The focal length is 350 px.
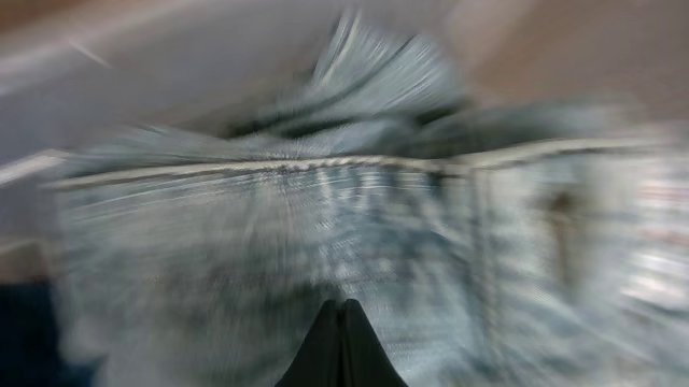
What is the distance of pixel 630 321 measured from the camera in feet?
0.675

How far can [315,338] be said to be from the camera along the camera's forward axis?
0.071 m

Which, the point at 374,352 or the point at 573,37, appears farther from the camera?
the point at 573,37

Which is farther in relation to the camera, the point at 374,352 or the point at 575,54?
the point at 575,54

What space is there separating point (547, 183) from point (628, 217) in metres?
0.052

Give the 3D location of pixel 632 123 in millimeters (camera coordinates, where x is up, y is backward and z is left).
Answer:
(43, -206, -171)

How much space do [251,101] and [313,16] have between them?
6.5 centimetres

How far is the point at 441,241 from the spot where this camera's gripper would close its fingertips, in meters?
0.123

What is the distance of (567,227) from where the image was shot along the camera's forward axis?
0.208 metres

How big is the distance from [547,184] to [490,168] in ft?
0.116

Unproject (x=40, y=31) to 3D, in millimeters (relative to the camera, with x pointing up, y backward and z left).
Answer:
(104, -222, 195)

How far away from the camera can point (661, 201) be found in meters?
0.204

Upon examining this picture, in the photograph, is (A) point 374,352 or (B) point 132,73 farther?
(B) point 132,73

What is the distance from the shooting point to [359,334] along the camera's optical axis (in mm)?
72

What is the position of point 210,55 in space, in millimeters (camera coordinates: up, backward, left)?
(87, -216, 84)

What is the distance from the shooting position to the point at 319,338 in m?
0.071

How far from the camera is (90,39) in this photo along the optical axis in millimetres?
220

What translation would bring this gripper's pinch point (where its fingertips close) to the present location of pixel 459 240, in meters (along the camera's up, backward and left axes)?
(0.007, -0.110, -0.068)

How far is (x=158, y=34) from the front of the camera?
0.218 meters

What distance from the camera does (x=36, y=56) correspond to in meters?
0.221

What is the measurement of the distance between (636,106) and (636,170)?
0.038m

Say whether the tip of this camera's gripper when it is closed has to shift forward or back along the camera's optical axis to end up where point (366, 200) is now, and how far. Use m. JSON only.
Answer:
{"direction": "forward", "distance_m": 0.106}

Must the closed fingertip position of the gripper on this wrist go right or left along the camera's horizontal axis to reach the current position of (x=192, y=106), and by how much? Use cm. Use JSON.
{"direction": "left", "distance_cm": 9.4}

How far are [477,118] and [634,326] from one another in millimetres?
155

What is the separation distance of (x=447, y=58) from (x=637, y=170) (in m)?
0.132
